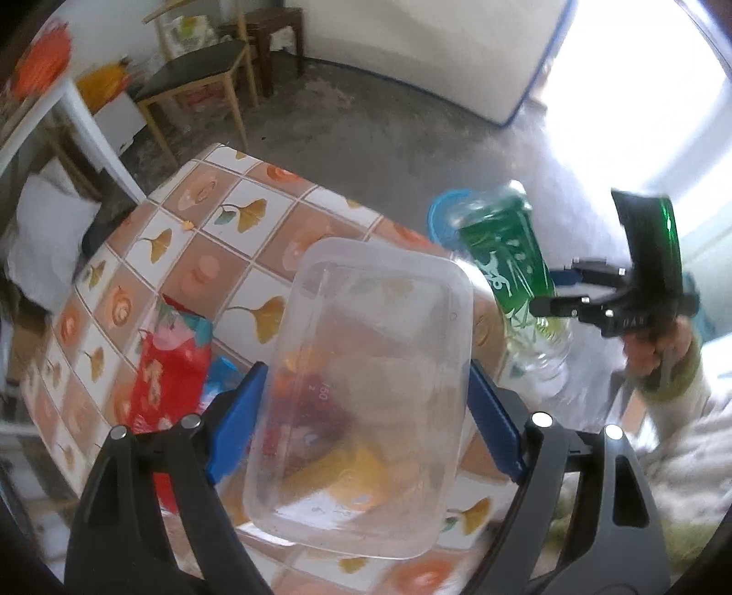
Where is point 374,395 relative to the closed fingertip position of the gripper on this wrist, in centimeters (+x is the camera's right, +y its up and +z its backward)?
(0.3, -0.8, 1.9)

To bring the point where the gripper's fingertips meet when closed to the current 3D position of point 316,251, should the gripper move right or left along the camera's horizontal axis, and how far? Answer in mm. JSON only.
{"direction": "left", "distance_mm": 23}

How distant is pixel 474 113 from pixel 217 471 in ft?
5.217

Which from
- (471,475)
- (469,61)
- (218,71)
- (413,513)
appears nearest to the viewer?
(413,513)

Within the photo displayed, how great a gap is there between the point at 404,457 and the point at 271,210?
312 mm

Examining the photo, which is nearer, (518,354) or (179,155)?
(518,354)

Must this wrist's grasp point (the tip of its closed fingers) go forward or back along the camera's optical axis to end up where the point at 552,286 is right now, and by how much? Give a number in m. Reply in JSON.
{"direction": "forward", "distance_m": 0.084}

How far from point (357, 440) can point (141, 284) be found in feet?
1.140

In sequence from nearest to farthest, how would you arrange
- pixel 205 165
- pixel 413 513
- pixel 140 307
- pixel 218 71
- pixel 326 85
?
pixel 413 513, pixel 140 307, pixel 205 165, pixel 218 71, pixel 326 85

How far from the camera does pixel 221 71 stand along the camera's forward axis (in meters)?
0.600

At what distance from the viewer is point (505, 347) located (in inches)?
11.30

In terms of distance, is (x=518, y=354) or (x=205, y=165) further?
(x=205, y=165)

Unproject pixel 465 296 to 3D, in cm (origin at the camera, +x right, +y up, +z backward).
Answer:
(4.5, -0.2, -12.4)

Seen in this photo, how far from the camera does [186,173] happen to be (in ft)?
1.130

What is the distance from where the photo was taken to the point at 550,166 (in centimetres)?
111.4

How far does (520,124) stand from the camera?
1.207 m

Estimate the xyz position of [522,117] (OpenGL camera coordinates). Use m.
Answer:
(0.916, 1.027, -1.238)

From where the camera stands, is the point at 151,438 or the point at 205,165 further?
the point at 205,165

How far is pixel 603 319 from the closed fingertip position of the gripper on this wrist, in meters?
0.180

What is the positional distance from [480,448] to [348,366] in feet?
0.761

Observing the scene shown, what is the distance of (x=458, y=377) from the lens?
111 millimetres

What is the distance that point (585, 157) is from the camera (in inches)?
48.30

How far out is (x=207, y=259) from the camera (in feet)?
0.985

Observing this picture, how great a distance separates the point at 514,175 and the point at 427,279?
122.2cm

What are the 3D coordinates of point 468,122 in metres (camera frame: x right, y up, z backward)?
(0.502, 0.836, -1.142)

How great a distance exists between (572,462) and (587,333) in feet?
3.725

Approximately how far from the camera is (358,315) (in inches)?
4.72
